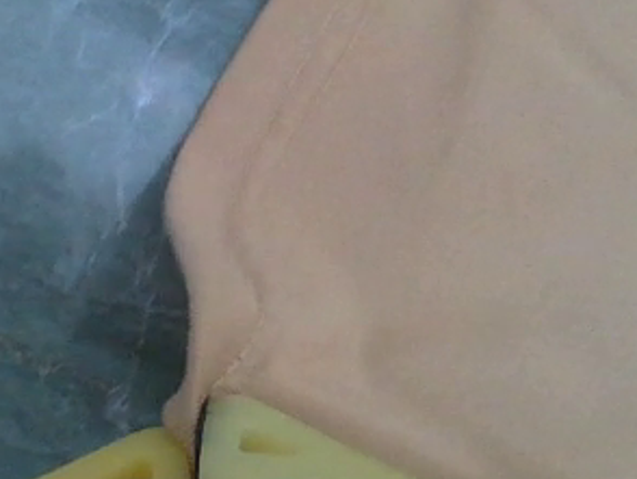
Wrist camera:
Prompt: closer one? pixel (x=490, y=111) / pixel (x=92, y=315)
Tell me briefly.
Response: Closer: pixel (x=92, y=315)

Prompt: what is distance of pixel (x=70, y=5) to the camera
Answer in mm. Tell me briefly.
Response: Close to 140 millimetres.

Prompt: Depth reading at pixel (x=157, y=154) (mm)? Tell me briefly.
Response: It's 146 millimetres away.

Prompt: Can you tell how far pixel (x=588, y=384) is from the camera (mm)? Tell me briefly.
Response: 176 millimetres, roughly.

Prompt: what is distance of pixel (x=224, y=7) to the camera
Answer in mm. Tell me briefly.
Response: 150 millimetres.

